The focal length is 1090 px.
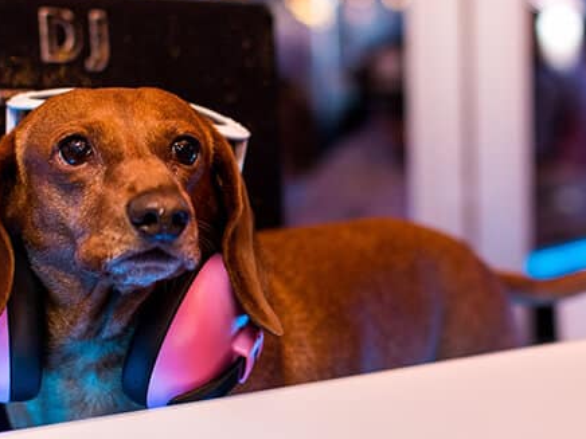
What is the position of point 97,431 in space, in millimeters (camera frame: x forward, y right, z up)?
(680, -123, -134)

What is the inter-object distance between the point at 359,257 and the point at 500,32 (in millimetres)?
1230

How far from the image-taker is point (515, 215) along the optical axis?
8.00 feet

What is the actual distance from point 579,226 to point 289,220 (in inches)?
29.2

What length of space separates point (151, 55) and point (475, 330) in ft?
1.72

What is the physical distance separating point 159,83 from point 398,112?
58.8 inches

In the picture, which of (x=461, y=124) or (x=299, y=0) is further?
(x=299, y=0)

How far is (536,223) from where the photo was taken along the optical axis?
8.55 ft

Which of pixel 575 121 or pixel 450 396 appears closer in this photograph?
pixel 450 396

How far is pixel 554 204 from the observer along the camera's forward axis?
271cm

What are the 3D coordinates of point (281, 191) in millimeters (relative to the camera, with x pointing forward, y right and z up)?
(1410, -15, 36)

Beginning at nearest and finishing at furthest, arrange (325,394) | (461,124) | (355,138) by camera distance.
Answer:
(325,394)
(461,124)
(355,138)

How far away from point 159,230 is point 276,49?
59cm

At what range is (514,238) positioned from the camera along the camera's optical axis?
8.00 ft

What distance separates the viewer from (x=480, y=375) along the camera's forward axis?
823mm

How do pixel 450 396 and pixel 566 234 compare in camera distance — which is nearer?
pixel 450 396

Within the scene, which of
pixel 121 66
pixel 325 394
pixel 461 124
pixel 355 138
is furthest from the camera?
pixel 355 138

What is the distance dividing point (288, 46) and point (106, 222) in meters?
2.28

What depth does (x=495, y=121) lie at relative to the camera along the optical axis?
7.94 feet

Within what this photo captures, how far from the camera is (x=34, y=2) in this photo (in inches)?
48.2

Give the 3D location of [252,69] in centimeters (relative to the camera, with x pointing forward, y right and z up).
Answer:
(135, -5, 19)

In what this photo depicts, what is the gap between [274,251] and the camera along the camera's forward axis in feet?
4.15

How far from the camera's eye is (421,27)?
2.41m
